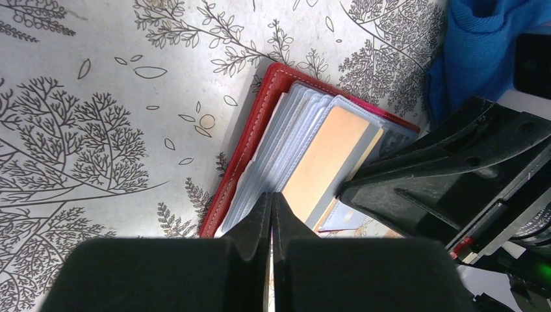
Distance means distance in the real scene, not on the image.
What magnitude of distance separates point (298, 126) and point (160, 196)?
75 mm

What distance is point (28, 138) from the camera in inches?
3.71

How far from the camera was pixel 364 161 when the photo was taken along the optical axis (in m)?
0.19

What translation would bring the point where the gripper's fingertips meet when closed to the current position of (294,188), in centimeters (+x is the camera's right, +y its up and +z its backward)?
(1.2, 0.2, -1.1)

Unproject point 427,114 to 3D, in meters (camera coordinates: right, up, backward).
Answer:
(0.125, 0.037, -0.231)

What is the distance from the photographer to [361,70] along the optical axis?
0.17m

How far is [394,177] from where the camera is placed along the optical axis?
0.564 ft

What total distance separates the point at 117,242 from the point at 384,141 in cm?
18.8

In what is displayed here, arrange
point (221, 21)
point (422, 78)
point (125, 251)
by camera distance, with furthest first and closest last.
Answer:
point (422, 78)
point (221, 21)
point (125, 251)

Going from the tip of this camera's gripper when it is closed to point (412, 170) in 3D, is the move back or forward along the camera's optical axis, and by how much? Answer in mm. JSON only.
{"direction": "forward", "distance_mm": 23}

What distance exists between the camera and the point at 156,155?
0.12 m

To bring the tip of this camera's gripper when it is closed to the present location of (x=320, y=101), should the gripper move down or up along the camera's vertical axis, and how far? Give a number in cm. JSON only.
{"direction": "up", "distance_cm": 4.7}

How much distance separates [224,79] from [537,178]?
0.19 m

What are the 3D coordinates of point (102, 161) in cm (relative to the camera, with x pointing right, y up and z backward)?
(-7.0, -0.1, -11.1)

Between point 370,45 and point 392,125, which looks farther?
point 392,125

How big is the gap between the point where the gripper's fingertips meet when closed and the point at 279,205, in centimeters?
3.1

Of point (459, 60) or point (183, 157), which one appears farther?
point (459, 60)

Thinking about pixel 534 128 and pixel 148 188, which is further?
pixel 534 128

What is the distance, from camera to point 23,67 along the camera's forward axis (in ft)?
0.28

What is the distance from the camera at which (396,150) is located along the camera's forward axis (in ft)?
0.69

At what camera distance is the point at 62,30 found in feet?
0.28

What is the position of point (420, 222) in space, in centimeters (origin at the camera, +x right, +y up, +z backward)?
(9.8, -4.3, -18.9)

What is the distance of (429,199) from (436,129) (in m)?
0.05

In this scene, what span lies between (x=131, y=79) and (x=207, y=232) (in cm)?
9.0

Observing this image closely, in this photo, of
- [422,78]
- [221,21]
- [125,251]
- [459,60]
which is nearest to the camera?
[125,251]

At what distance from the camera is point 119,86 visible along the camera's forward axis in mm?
101

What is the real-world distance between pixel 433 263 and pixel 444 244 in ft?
0.58
